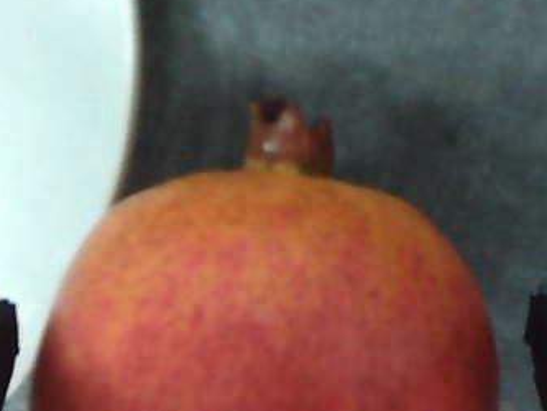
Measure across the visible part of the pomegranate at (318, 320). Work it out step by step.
True size ~ 6.6 cm
Opposite edges: (50, 320), (488, 320)
Apparent size = 488 - 50 = 438 px
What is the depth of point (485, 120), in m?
0.157
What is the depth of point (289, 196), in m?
0.110
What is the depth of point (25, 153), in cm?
18.0
